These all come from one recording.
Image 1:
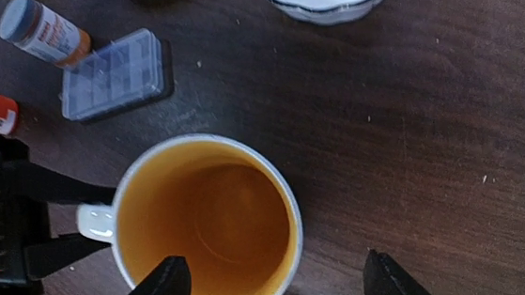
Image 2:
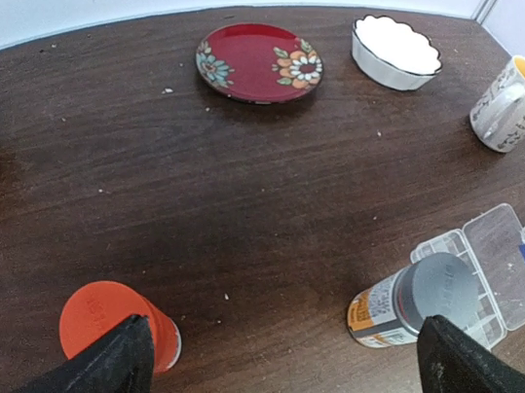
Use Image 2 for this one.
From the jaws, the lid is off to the right as seen in the photo.
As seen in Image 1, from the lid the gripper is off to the right.
